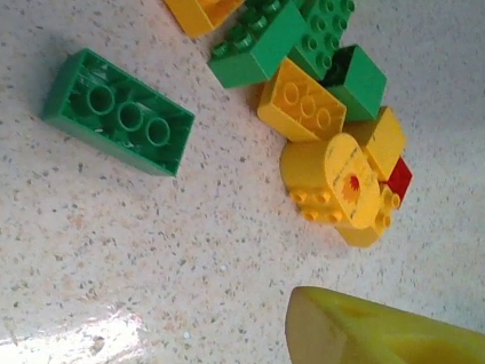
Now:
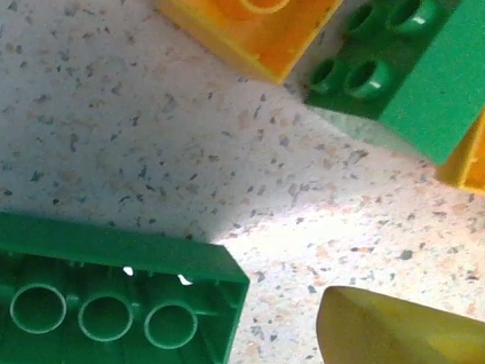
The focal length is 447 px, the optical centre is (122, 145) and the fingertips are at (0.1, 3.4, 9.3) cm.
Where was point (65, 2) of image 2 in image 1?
out of view
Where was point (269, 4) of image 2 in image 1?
out of view
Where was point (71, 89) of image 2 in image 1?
[111, 14]
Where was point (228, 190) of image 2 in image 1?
[172, 95]
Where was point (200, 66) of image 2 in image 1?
[168, 28]
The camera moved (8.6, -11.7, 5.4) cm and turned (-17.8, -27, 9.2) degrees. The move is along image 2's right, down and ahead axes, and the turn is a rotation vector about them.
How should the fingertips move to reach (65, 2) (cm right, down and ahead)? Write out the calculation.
Match in image 1: out of view, so can't triangulate
Depth by eye ≈ 11.1 cm
Right of the camera = (x - centre x) · depth / focal length = (65 - 122) · 11.1 / 447 = -1.4 cm
Down from the camera = (y - centre y) · depth / focal length = (2 - 145) · 11.1 / 447 = -3.6 cm
Offset = (right, down, depth) - fingertips = (-1.4, -3.6, 11.1) - (0.1, 3.4, 9.3) = (-1.5, -7.0, 1.8) cm
Would the fingertips close on that exact spot? no
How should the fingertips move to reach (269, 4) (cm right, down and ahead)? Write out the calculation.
Match in image 1: out of view, so can't triangulate
Depth by eye ≈ 9.7 cm
Right of the camera = (x - centre x) · depth / focal length = (269 - 122) · 9.7 / 447 = 3.2 cm
Down from the camera = (y - centre y) · depth / focal length = (4 - 145) · 9.7 / 447 = -3.1 cm
Offset = (right, down, depth) - fingertips = (3.2, -3.1, 9.7) - (0.1, 3.4, 9.3) = (3.1, -6.5, 0.4) cm
Would the fingertips close on that exact spot? no
